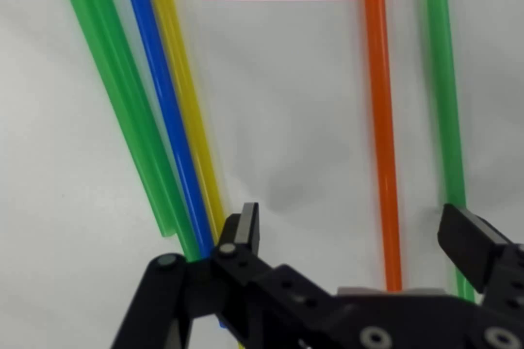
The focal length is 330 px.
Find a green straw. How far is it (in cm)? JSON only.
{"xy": [115, 71], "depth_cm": 14.3}
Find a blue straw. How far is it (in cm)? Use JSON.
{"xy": [150, 28], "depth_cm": 13.6}
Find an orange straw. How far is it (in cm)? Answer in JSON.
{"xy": [385, 184], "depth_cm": 15.6}
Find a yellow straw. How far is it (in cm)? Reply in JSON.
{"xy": [180, 76], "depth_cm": 14.3}
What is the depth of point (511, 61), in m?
0.136
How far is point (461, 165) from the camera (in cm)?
15.1
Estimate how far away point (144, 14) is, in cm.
13.4
